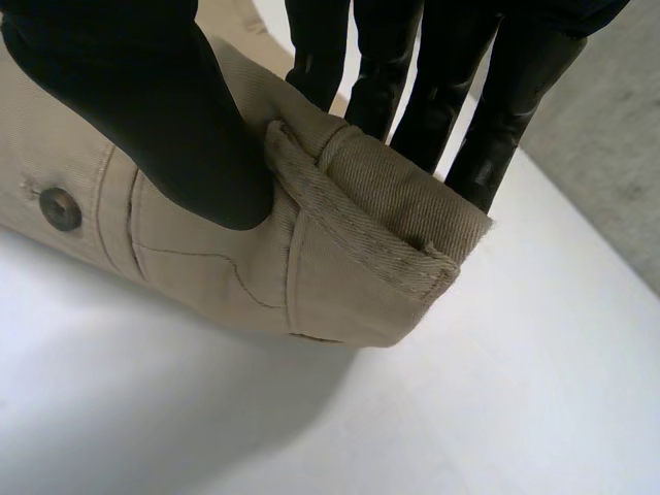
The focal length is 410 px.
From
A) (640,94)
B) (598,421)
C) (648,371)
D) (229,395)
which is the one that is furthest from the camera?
(640,94)

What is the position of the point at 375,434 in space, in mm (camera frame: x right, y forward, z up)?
(25, 207, -98)

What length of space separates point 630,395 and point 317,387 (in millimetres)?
331

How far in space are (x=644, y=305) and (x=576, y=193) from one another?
195 mm

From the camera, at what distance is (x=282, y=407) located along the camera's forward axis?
0.192 metres

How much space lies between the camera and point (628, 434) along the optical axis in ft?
1.070

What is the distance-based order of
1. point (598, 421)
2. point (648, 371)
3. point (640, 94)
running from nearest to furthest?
point (598, 421), point (648, 371), point (640, 94)

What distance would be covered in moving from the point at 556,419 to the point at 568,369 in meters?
0.066

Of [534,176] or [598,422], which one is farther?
[534,176]

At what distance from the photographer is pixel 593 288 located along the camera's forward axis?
485 millimetres

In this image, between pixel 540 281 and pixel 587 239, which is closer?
pixel 540 281

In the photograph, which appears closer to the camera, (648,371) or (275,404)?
(275,404)

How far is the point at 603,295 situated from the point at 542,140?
29.4cm

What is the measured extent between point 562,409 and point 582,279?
23.6 centimetres

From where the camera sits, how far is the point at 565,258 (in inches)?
19.67

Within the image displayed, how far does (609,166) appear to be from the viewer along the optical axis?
1.985 feet

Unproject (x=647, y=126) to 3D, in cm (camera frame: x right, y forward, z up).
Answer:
(45.2, 56.7, 16.6)

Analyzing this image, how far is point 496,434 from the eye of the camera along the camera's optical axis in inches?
9.91

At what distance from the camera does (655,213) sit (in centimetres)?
57.6

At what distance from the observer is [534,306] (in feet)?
1.249

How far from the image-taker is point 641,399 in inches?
14.70

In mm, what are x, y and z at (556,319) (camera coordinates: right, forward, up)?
(221, 387, -72)

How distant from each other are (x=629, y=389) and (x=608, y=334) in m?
0.068
